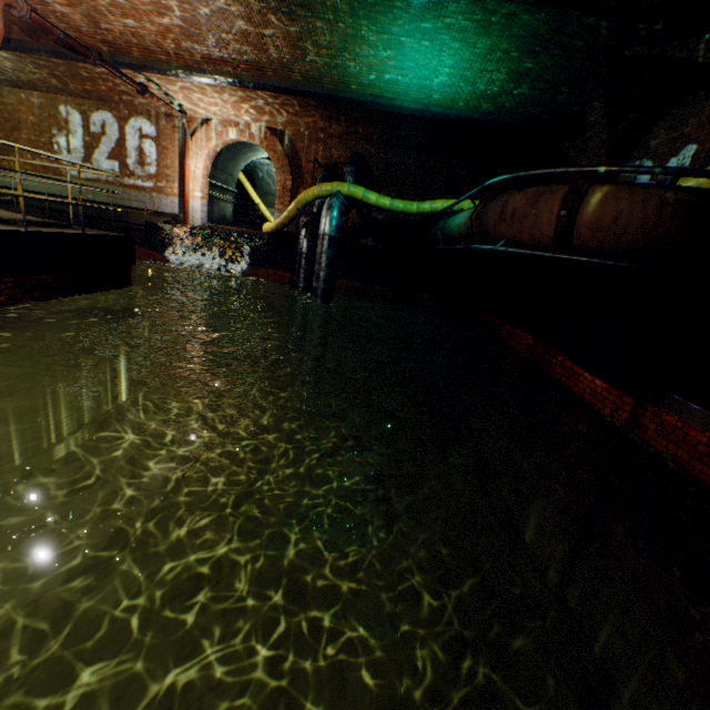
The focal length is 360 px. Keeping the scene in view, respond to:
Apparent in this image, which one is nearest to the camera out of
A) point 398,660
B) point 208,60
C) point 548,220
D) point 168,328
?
point 548,220

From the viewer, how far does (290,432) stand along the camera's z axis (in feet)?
37.3

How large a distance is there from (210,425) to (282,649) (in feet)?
21.2

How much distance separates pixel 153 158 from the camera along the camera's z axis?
14.7m

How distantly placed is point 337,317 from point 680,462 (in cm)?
1099

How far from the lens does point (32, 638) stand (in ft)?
15.8

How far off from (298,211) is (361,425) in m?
7.47

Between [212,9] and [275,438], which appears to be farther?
[275,438]

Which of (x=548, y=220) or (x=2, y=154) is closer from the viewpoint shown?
(x=548, y=220)

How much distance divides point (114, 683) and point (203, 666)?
109cm

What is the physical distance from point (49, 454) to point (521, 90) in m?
13.0

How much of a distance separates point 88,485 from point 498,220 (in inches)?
363

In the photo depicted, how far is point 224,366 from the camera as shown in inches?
551

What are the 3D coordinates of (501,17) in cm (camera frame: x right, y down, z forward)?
(250, -575, 604)

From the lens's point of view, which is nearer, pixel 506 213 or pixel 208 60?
pixel 506 213

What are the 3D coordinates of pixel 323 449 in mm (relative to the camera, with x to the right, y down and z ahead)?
(-957, 2870, 10742)

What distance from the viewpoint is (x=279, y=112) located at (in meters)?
12.8

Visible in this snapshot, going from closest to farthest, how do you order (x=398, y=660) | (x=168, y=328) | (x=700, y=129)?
(x=398, y=660)
(x=700, y=129)
(x=168, y=328)

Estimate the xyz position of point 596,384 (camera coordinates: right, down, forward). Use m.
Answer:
(3.80, 0.46, 5.59)

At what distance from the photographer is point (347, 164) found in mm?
13461

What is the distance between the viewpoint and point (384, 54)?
7914mm

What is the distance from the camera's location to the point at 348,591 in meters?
6.43

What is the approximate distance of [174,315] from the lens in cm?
1422
